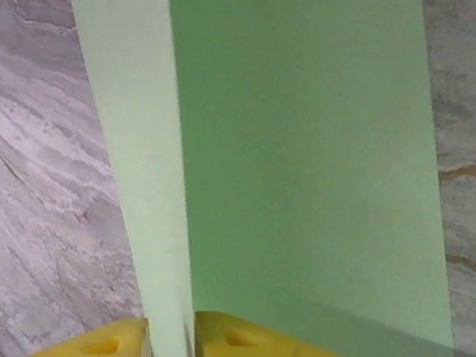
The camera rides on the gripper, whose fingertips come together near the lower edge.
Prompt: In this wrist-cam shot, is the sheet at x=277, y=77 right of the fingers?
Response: yep

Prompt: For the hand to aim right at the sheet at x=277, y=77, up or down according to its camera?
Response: up

